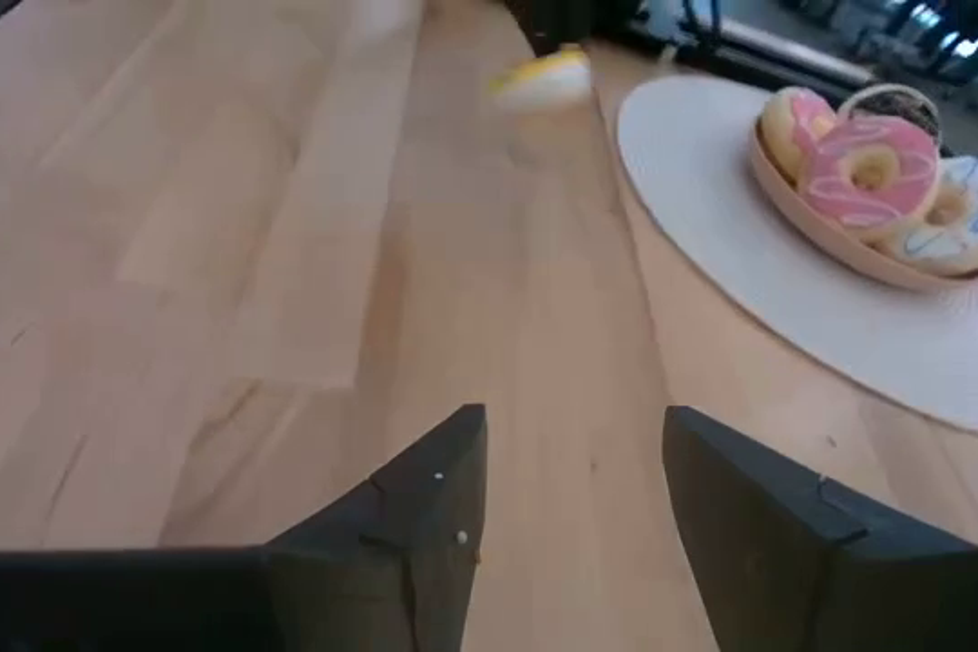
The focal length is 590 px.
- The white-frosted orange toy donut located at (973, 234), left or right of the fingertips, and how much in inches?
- right: 10.5 in
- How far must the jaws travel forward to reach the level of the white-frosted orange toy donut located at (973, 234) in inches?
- approx. 10.5 in
